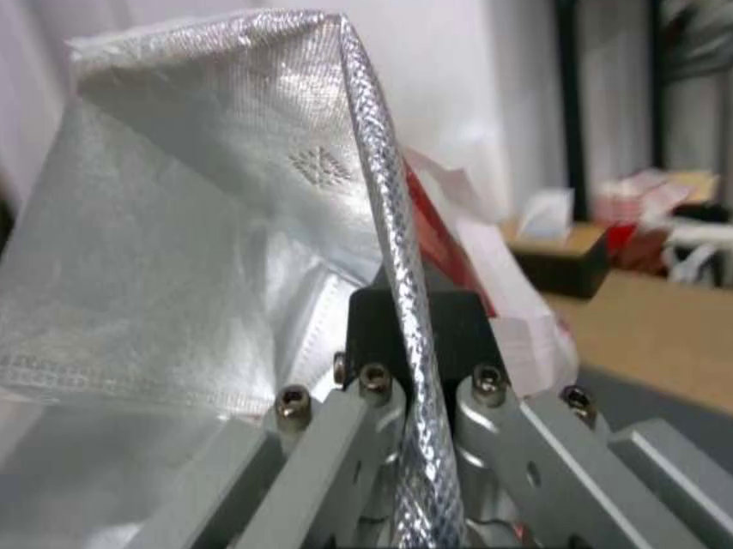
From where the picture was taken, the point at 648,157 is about 123 cm away.
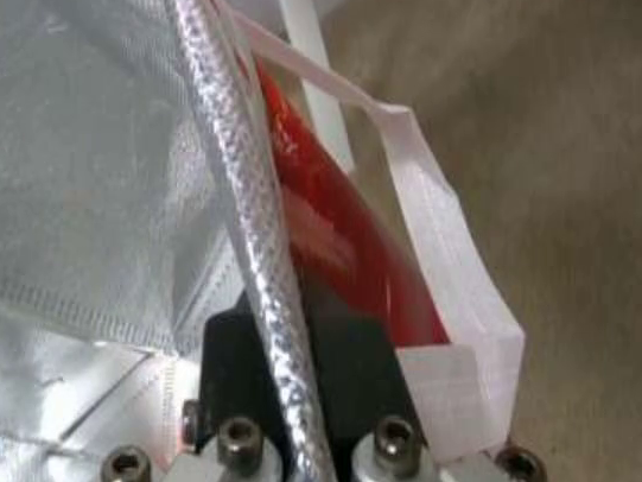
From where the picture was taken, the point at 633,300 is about 78 cm away.
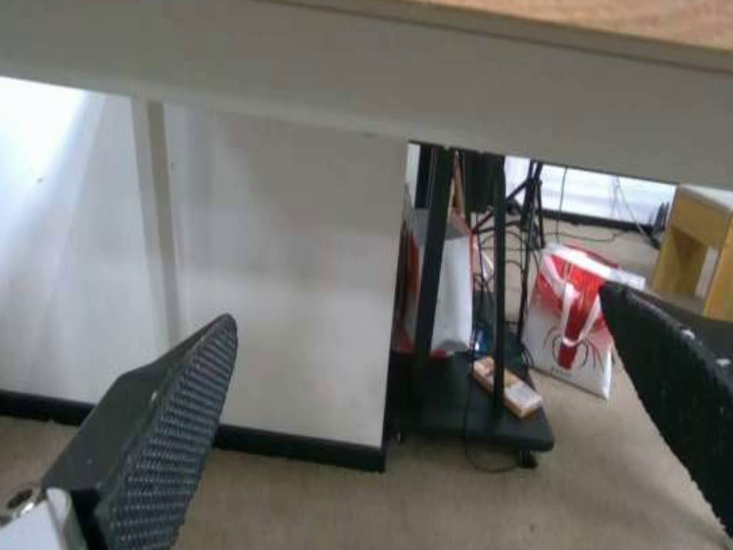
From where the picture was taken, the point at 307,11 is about 15 cm away.
